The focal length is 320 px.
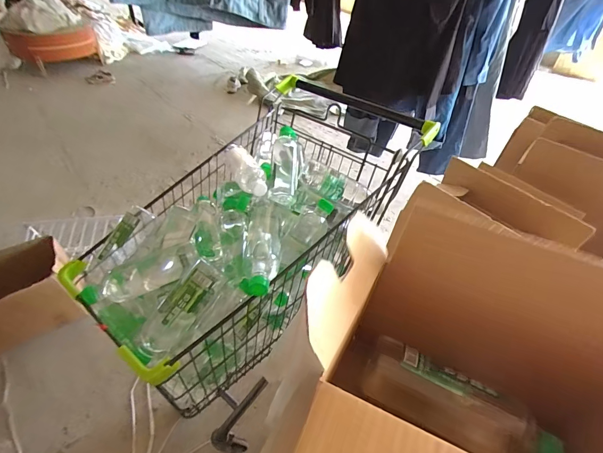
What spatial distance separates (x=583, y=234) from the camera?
0.454 meters

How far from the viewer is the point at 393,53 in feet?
4.677

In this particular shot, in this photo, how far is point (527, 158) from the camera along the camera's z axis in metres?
0.668

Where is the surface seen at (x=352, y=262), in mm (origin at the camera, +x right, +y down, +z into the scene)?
(39, 28, 246)

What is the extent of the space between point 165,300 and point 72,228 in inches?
46.10

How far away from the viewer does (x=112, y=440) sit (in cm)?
106.7

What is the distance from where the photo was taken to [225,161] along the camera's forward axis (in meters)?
0.821

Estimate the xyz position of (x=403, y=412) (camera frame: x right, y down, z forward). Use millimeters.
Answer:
(116, 212, 365)

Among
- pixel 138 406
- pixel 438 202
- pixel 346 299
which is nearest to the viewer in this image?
pixel 346 299

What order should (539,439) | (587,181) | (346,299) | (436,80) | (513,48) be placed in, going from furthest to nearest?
1. (513,48)
2. (436,80)
3. (587,181)
4. (539,439)
5. (346,299)

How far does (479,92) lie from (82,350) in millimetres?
2058

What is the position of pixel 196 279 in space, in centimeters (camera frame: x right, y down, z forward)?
(-18.0, 9.1, 55.0)

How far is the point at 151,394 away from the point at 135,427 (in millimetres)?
104

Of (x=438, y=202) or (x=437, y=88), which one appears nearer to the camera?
(x=438, y=202)

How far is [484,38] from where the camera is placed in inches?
52.22

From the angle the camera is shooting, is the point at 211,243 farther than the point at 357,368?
Yes

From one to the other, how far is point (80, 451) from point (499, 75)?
7.483 feet

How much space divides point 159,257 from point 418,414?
0.501 meters

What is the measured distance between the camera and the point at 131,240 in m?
0.688

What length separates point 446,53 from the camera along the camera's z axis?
4.313 feet

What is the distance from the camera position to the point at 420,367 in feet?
1.047

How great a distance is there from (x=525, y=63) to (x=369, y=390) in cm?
223.0

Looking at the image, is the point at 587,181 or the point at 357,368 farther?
the point at 587,181
